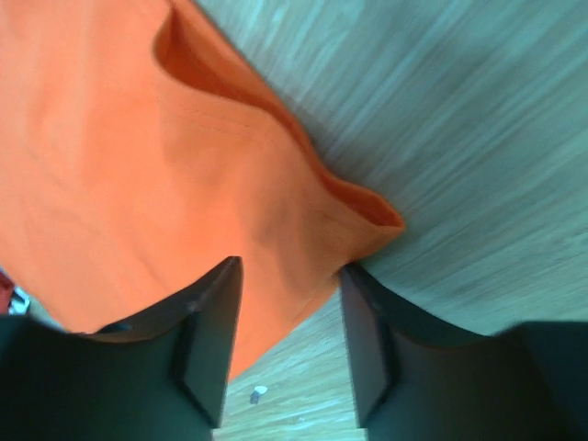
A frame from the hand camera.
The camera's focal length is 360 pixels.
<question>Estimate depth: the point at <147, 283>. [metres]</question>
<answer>Its depth is about 0.275m.</answer>
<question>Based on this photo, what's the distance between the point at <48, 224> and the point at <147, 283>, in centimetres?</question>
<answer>Close to 16.0cm.</answer>
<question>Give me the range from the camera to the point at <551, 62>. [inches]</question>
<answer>Close to 3.2in.</answer>
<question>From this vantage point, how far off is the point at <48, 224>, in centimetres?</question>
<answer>35.4cm or so.</answer>
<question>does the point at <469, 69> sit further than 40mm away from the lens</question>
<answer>yes</answer>
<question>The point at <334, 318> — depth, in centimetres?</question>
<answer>Somewhere near 17.1cm.</answer>
